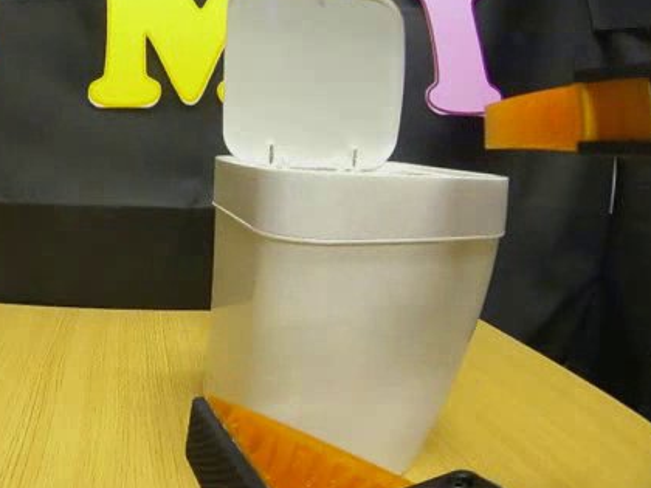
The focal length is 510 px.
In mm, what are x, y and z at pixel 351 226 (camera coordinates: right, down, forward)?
(14, -10, 272)

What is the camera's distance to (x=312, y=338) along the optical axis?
287 millimetres

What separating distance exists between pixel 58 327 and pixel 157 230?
199 mm

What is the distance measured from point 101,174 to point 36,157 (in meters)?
0.096

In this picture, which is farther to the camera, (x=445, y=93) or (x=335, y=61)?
(x=445, y=93)

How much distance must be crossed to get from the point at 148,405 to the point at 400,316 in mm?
262

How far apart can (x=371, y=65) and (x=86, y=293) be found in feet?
1.621

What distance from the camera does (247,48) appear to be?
401mm

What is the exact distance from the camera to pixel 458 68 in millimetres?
804

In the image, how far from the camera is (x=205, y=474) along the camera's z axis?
132 millimetres

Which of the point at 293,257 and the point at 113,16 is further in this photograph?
the point at 113,16

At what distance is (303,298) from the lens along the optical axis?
27.8 cm

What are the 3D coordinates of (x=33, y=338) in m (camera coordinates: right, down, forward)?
(-0.325, 0.133, 0.489)

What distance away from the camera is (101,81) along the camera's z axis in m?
0.602

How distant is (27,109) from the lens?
56.0cm

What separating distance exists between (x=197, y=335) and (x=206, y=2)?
1.782 ft

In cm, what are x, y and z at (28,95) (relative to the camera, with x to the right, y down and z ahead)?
(-39.3, -23.8, 56.0)

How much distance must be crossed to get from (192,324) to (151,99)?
0.357 m

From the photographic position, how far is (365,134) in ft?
1.557

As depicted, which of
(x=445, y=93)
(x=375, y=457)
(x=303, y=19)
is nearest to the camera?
(x=375, y=457)

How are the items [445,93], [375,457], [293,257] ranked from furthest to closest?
[445,93] > [375,457] > [293,257]

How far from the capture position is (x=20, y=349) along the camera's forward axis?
45.6 centimetres

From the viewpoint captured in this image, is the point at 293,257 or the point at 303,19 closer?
the point at 293,257
